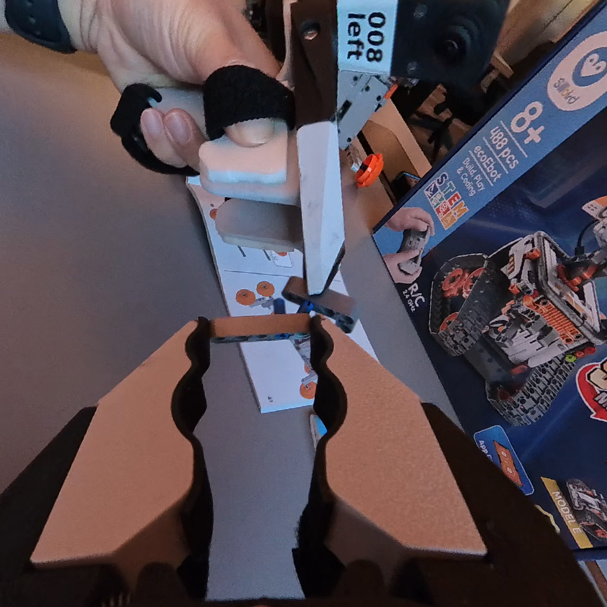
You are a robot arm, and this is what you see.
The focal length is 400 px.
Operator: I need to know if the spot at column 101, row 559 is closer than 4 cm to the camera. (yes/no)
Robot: No.
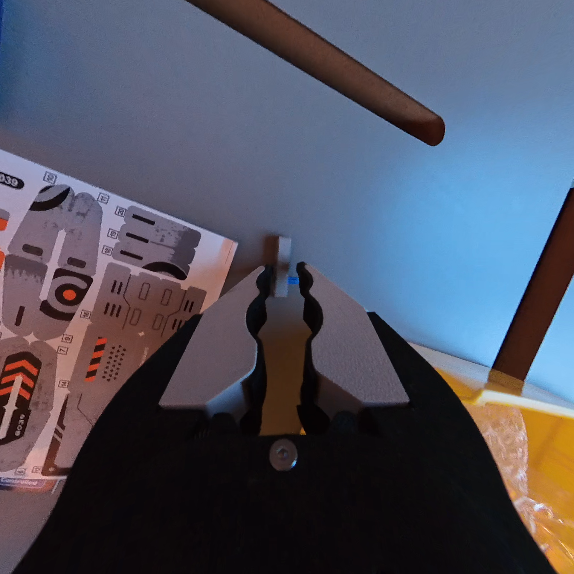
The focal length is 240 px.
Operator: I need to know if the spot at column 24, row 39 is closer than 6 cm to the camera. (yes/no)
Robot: No.
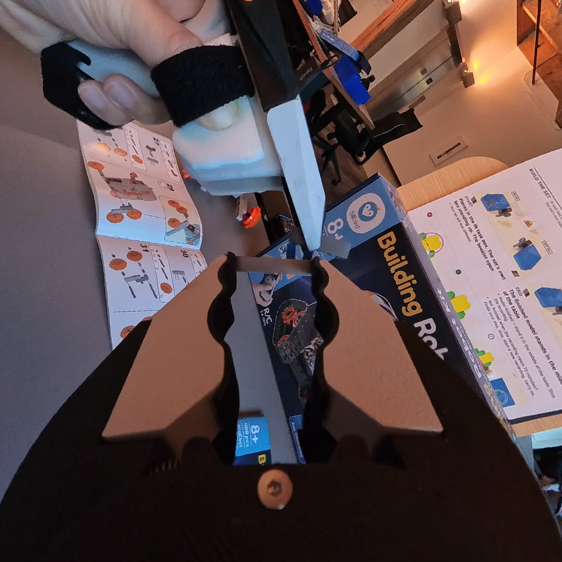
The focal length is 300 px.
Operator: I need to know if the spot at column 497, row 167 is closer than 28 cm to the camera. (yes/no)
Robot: No.
